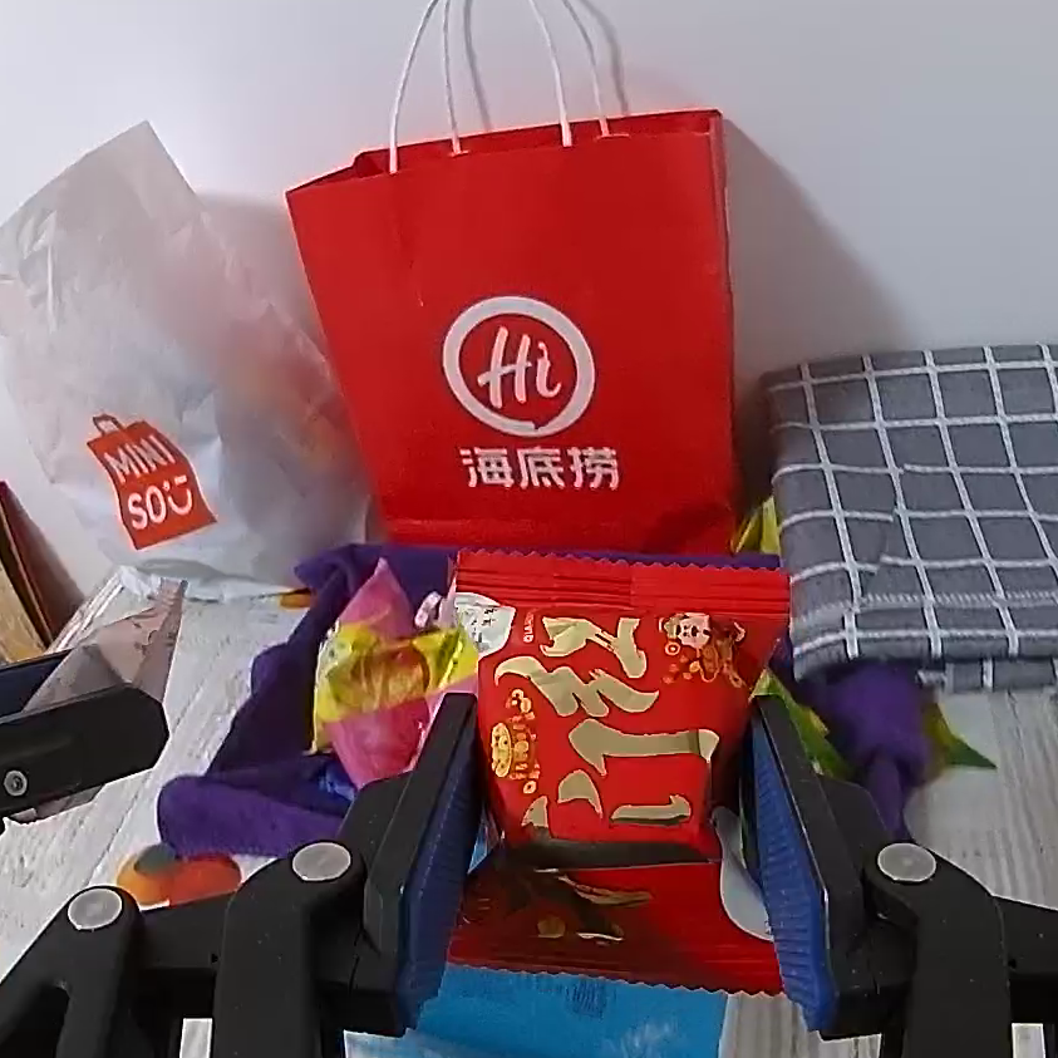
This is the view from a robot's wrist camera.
If an ultrasonic sensor beside the lens pinged both, which echo would return first: the red snack packet seen at (x=615, y=669) or the blue tissue pack?
A. the blue tissue pack B. the red snack packet
B
Relative to the red snack packet seen at (x=615, y=669), does the blue tissue pack belong to the background or the foreground of the shot?
A. the background B. the foreground
A
